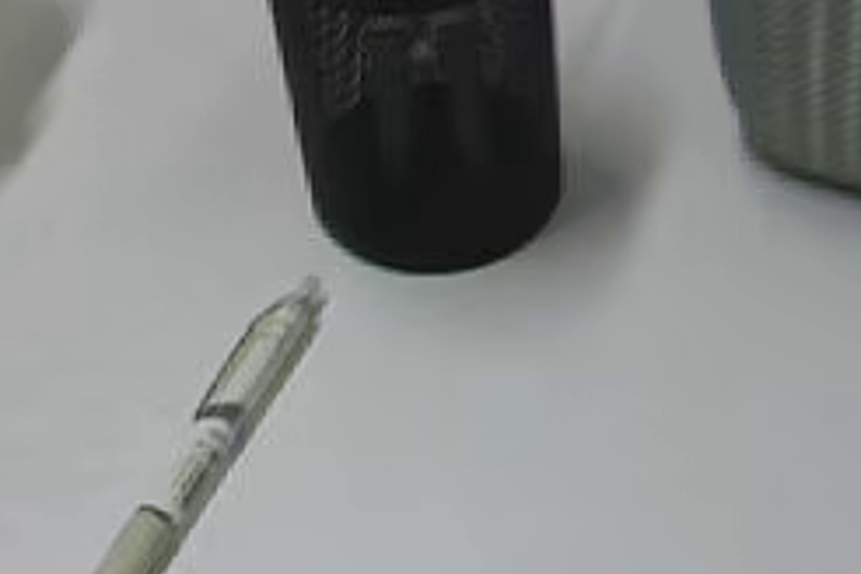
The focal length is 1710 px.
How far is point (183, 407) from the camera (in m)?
0.457
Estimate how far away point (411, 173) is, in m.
0.459
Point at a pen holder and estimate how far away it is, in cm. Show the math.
Position in the image: (418, 22)
Edge pixels: (282, 53), (555, 42)
Apparent size = sqrt((555 - 282)**2 + (53 - 42)**2) = 273 px
Physical size ~ 7.1 cm
Depth = focal length * physical size / apparent size = 1710 * 7.1 / 273 = 44.5 cm
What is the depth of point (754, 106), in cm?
48.1
